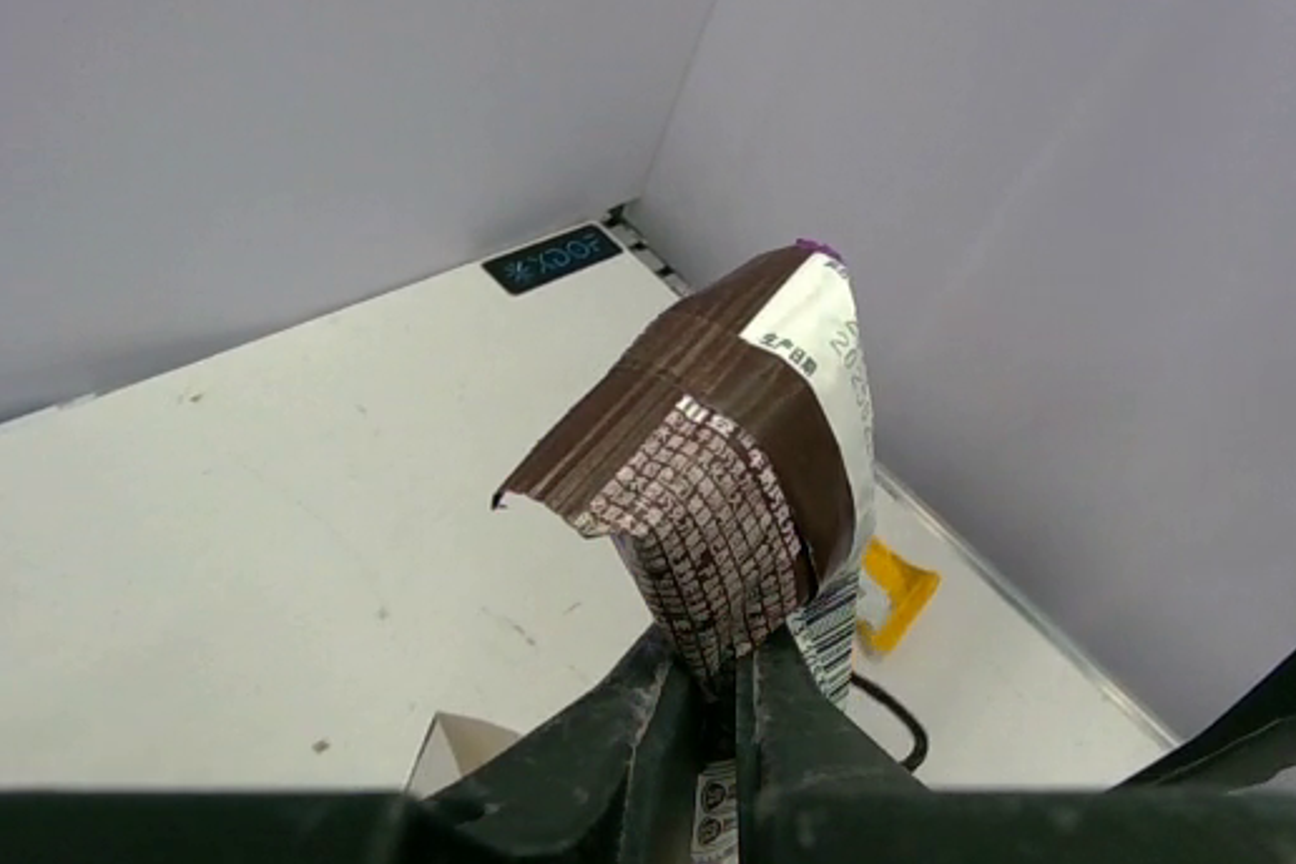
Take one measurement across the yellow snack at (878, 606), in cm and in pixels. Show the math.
Physical span: about 5.3 cm
Edges: (861, 638), (904, 561)
Span in the image = sqrt((904 - 861)^2 + (638 - 561)^2) = 88 px
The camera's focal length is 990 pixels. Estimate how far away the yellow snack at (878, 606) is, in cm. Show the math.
Distance = focal length * physical span / span in the image = 990 * 5.3 / 88 = 59.6 cm
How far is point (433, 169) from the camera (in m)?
0.570
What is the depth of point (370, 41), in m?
0.469
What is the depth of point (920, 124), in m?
0.613
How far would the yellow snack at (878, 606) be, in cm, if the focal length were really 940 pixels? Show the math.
Distance = focal length * physical span / span in the image = 940 * 5.3 / 88 = 56.6 cm
